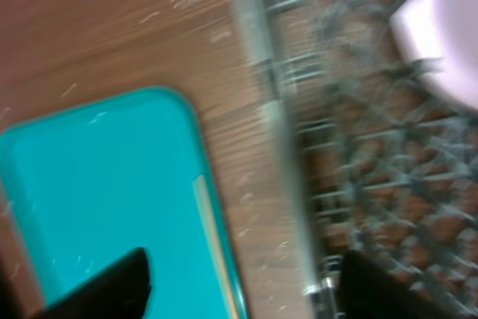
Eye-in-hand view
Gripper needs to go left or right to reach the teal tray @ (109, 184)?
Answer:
Left.
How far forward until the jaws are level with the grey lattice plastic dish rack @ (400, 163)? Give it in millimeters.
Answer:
184mm.
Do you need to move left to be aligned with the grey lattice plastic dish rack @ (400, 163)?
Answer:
No.
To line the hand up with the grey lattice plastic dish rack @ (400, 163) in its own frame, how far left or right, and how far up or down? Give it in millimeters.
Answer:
154mm to the right and 51mm down.
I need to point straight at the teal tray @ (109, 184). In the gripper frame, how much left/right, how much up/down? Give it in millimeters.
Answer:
181mm to the left and 119mm down.
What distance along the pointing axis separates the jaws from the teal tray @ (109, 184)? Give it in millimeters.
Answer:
259mm.
